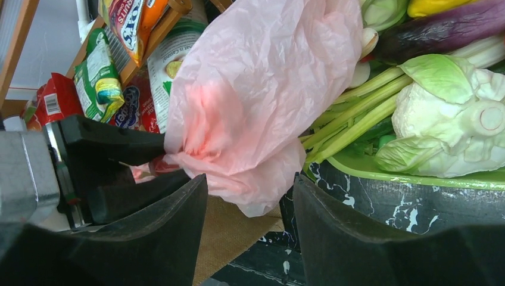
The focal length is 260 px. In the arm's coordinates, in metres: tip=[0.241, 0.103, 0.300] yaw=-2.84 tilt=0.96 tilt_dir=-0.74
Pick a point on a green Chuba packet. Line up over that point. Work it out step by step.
Green Chuba packet: at (97, 81)
Spot straight below the gripper: (355, 146)
Offset right in the picture ≈ -0.390 m
Offset up in the picture ≈ 0.104 m
Picture right, in the arm's axes = (cos(yaw), sin(yaw)) = (cos(-2.84), sin(-2.84)) = (-0.955, -0.297)
Picture up, in the arm's axes = (-sin(yaw), cos(yaw)) = (0.297, -0.955)
Move = offset right × picture right + offset up × picture up = -0.390 × (-0.955, -0.297) + 0.104 × (0.297, -0.955) = (0.403, 0.017) m
Target = tip + move = (0.241, 0.103) + (0.403, 0.017) = (0.644, 0.120) m
Distance to move = √(0.403² + 0.017²) = 0.403 m
Lined up already (within 0.02 m)? 0.403 ≥ 0.02, so no
